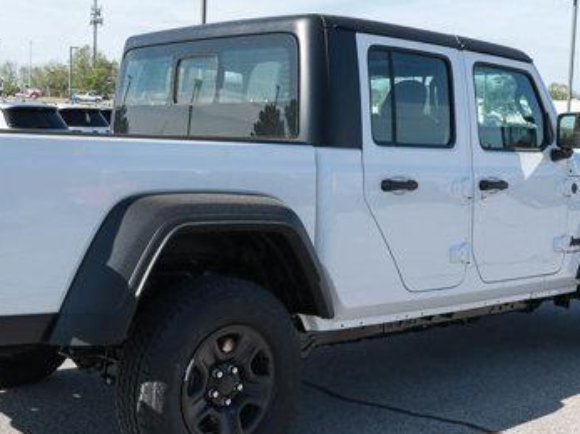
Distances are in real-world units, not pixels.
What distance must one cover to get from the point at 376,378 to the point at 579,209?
162 centimetres

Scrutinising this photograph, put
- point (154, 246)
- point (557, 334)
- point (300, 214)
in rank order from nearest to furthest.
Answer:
point (154, 246) < point (300, 214) < point (557, 334)

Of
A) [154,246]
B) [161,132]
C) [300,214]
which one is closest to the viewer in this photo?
[154,246]

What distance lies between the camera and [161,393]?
344cm

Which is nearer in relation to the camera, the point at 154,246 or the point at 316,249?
the point at 154,246

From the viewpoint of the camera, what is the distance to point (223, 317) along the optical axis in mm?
3596

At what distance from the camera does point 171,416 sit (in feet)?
11.4

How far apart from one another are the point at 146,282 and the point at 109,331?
1.11 feet

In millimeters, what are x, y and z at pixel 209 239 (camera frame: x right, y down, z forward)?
(-342, 96, 3909)

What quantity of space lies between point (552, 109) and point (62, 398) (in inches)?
131

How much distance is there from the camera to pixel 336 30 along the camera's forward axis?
428 cm

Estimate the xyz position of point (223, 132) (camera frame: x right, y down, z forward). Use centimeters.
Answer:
(-34, -42, 462)

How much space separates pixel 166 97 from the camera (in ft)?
16.4

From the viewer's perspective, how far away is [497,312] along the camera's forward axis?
5.35m

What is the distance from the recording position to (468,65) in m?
5.03

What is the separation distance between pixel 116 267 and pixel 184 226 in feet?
1.00

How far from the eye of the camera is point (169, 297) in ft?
11.8

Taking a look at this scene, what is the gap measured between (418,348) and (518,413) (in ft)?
4.79

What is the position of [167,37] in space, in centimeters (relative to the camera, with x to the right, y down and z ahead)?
(-67, -99, 506)

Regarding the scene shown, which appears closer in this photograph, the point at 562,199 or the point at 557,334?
the point at 562,199

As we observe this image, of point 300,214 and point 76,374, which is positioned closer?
point 300,214

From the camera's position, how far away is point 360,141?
4282mm

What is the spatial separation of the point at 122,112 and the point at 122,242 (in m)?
2.14
